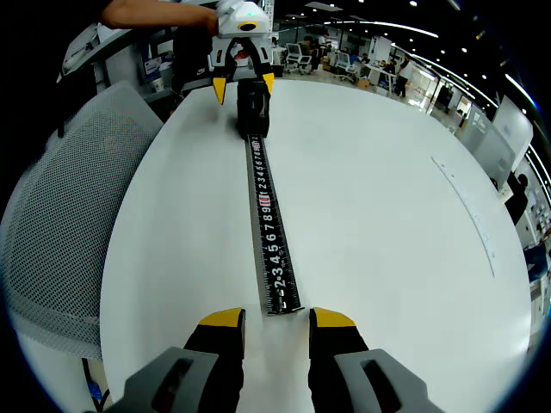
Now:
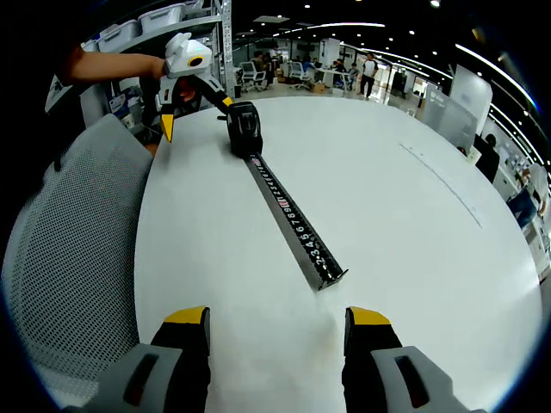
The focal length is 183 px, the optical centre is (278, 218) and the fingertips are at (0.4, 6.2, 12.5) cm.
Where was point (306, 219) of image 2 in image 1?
[282, 227]
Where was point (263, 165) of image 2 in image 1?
[261, 151]
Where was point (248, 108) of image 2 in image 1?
[258, 86]
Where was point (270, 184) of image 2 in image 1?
[260, 174]
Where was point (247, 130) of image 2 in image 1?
[252, 109]
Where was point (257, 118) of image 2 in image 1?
[267, 97]
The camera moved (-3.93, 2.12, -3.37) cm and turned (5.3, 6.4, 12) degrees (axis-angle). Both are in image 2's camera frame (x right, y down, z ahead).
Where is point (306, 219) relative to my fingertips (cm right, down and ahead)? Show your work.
Same point in image 1: (282, 227)
Lens distortion: small
Corrected for the turn = (282, 227) rotated by (-5.3, -6.4, -12) degrees = (265, 245)
Disparity in x = 265 - 306 = -41 px
Pixels from centre = 265 - 278 = -13 px
Depth = (focal length * move right - pixels from centre * move ahead) / disparity = (183 * (-3.93) - (-13) * (-3.37)) / (-41) = (-719.19 - 43.81) / (-41) = -763 / (-41) = 18.6 cm
Right of the camera = (x - centre x) * depth / focal length = (306 - 278) * 18.6 / 183 = 2.8 cm
Down from the camera = (y - centre y) * depth / focal length = (219 - 218) * 18.6 / 183 = 0.1 cm
From the fingertips = (right, down, depth) - fingertips = (2.8, 0.1, 18.6) - (0.4, 6.2, 12.5) = (2.4, -6.1, 6.1) cm
Between the fingers? no
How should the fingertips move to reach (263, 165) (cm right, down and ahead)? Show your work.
Same point in image 1: (261, 151)
Lens distortion: small
Corrected for the turn = (261, 151) rotated by (-5.3, -6.4, -12) degrees = (229, 175)
Disparity in x = 229 - 263 = -34 px
Pixels from centre = 229 - 278 = -49 px
Depth = (focal length * move right - pixels from centre * move ahead) / disparity = (183 * (-3.93) - (-49) * (-3.37)) / (-34) = (-719.19 - 165.13) / (-34) = -884.32 / (-34) = 26.0 cm
Right of the camera: about -2.2 cm
Down from the camera: about -7.8 cm
From the fingertips = (right, down, depth) - fingertips = (-2.2, -7.8, 26.0) - (0.4, 6.2, 12.5) = (-2.6, -14.0, 13.5) cm
Between the fingers? no
